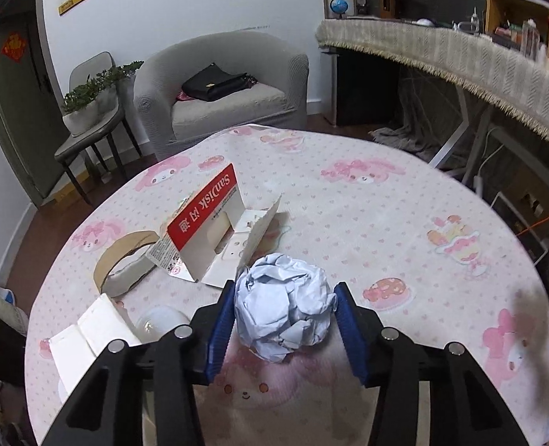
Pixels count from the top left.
Q: Along the viewing direction, how far away is the spot at pixel x=131, y=85? Measure in cm.
A: 109.2
Q: how about the spot at pixel x=175, y=119, is it farther than 200 centimetres from the camera
Reply YES or NO.
A: NO
Q: What's the distance to the spot at pixel x=391, y=154 from the camera position? Measure in cm.
A: 23.3
Q: What's the camera depth reading for the spot at pixel x=121, y=54? Measure in cm.
A: 91.4
Q: Which is further into the scene, the spot at pixel x=329, y=200 or the spot at pixel x=170, y=144?
A: spot at pixel x=170, y=144
Q: Taking depth into account, what's the distance between the spot at pixel x=239, y=165 and the spot at pixel x=391, y=154? Measure in cm.
A: 16.5
Q: Distance of the spot at pixel x=239, y=165 from the lens? Measure in cm.
A: 23.5
Q: How far are the spot at pixel x=131, y=85 and the spot at pixel x=329, y=200 from each other? Measure in cm.
A: 153.7
